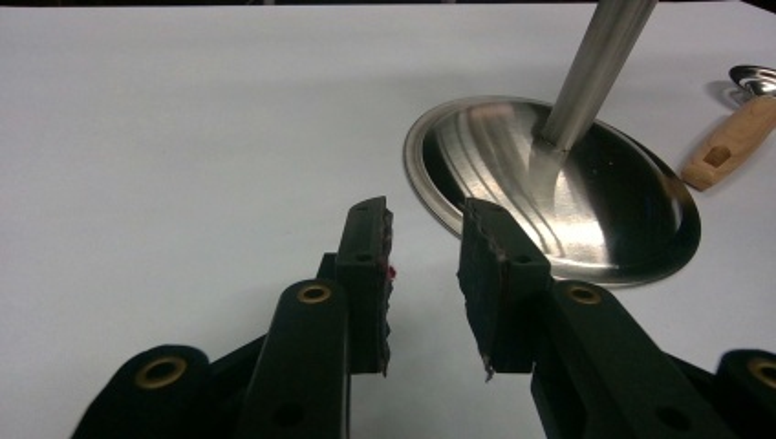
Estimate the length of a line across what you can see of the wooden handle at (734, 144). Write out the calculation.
Real span ≈ 2.2 cm
Edges: (717, 127), (746, 156)
Span in pixels = √((746 - 717)² + (156 - 127)²) = 41 px
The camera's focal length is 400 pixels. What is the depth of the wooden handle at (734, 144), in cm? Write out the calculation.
Distance from the camera = focal length × real span / span in pixels = 400 × 2.2 / 41 = 21.5 cm
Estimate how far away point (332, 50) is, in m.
0.285
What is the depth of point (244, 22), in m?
0.303
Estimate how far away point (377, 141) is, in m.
0.210
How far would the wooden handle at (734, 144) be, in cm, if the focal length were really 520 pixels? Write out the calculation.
Distance from the camera = focal length × real span / span in pixels = 520 × 2.2 / 41 = 27.9 cm
